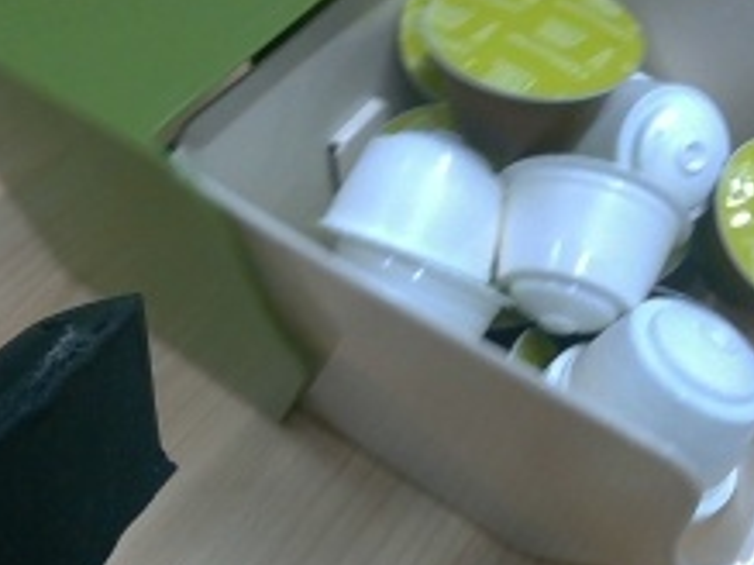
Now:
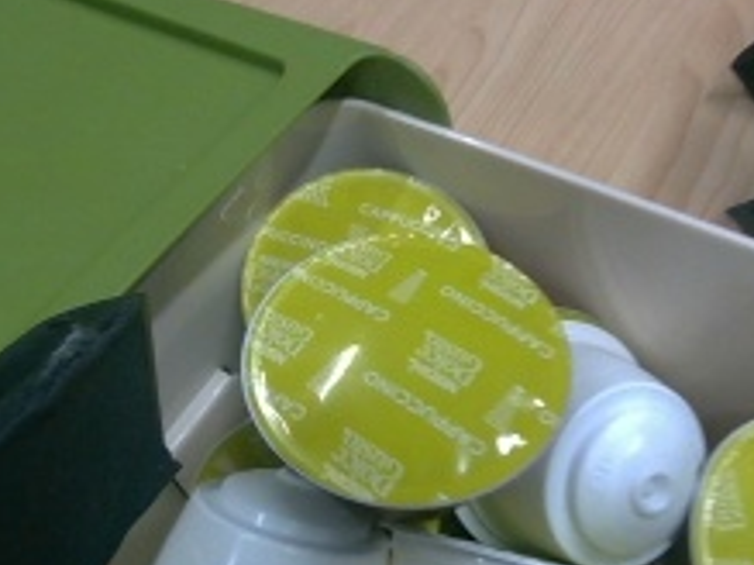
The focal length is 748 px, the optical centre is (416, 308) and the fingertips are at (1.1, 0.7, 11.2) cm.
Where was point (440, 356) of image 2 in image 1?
[558, 29]
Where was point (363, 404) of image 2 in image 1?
[507, 49]
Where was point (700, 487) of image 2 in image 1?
[725, 170]
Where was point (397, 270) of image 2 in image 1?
out of view
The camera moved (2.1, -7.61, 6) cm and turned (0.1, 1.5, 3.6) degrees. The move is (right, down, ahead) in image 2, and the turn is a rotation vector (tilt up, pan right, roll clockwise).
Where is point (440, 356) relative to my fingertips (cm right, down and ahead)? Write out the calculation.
Match in image 1: (558, 29)
Lens distortion: small
Without the rotation = (558, 29) rotated by (-0.1, -1.5, -3.6) degrees = (520, 24)
Parallax in y = 24 - 356 = -332 px
Pixels from centre = 24 - 308 = -284 px
Depth = (focal length * move down - pixels from centre * move ahead) / parallax = (748 * (-7.61) - (-284) * 6) / (-332) = (-5692.28 - (-1704)) / (-332) = -3988.28 / (-332) = 12.0 cm
Right of the camera = (x - centre x) * depth / focal length = (440 - 416) * 12.0 / 748 = 0.4 cm
Down from the camera = (y - centre y) * depth / focal length = (356 - 308) * 12.0 / 748 = 0.8 cm
From the fingertips = (right, down, depth) - fingertips = (0.4, 0.8, 12.0) - (1.1, 0.7, 11.2) = (-0.7, 0.1, 0.8) cm
Would closing now pinch that exact spot? maybe
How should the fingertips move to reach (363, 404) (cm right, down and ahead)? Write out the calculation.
Match in image 1: (507, 49)
Lens distortion: small
Without the rotation = (507, 49) rotated by (-0.1, -1.5, -3.6) degrees = (471, 47)
Parallax in y = 47 - 404 = -357 px
Pixels from centre = 47 - 308 = -261 px
Depth = (focal length * move down - pixels from centre * move ahead) / parallax = (748 * (-7.61) - (-261) * 6) / (-357) = (-5692.28 - (-1566)) / (-357) = -4126.28 / (-357) = 11.6 cm
Right of the camera = (x - centre x) * depth / focal length = (363 - 416) * 11.6 / 748 = -0.8 cm
Down from the camera = (y - centre y) * depth / focal length = (404 - 308) * 11.6 / 748 = 1.5 cm
From the fingertips = (right, down, depth) - fingertips = (-0.8, 1.5, 11.6) - (1.1, 0.7, 11.2) = (-1.9, 0.8, 0.4) cm
Would closing now pinch that exact spot? yes
